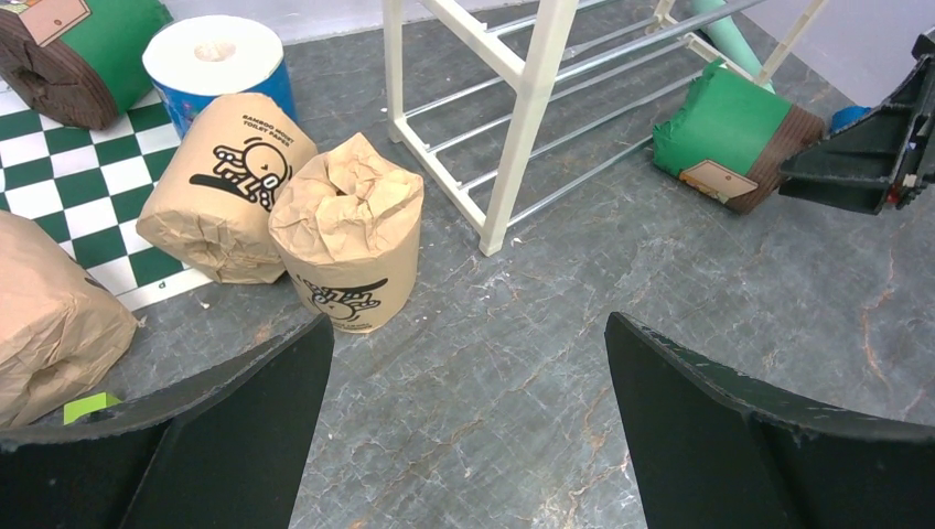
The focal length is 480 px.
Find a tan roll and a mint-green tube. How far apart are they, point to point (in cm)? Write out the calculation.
Tan roll: pixel (245, 149), depth ≈ 35.7 cm
Mint-green tube: pixel (729, 39), depth ≈ 66.6 cm
Gap in the image plane ≈ 57.9 cm
Depth gap = 66.6 - 35.7 = 30.9 cm
Distance = √(gap in the image plane² + depth gap²) = √(57.9² + 30.9²) = 65.6 cm
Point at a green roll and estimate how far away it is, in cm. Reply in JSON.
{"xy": [79, 77], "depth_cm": 41.8}
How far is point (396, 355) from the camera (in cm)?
39.8
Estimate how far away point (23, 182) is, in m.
0.437
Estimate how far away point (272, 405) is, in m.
0.103
